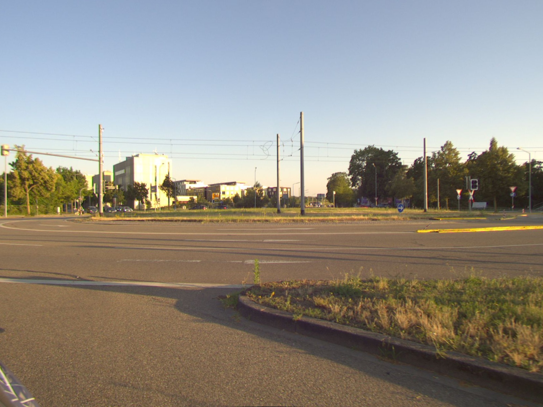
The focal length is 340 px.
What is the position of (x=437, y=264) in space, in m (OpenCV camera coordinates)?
(3.76, 1.34, 7.71)

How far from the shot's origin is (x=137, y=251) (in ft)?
32.4

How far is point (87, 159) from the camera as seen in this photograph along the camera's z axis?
31.7 meters

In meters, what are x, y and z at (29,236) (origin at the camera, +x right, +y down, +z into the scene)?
(-11.03, 1.45, 15.33)

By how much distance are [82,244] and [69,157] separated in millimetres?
23188

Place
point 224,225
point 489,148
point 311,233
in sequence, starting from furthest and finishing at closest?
point 489,148, point 224,225, point 311,233

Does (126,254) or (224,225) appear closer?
(126,254)

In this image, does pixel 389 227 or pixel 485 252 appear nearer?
pixel 485 252

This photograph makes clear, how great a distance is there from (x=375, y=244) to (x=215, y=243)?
17.2ft

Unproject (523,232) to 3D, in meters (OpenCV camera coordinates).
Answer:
(10.49, 1.19, 14.20)

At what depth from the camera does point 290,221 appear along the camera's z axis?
20463 millimetres

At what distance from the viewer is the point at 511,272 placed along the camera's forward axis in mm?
7043

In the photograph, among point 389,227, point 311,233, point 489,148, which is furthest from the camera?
point 489,148

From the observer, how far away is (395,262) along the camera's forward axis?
26.7 feet

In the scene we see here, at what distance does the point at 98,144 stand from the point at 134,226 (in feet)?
51.4

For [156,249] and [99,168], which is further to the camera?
[99,168]

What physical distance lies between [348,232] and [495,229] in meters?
6.97

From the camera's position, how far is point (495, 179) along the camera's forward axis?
58.6 meters

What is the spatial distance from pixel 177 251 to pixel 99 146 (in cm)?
2684

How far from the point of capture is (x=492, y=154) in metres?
58.6

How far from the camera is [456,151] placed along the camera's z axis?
219 feet

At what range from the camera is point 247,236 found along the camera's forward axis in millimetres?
13720

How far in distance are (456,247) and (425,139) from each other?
110 feet
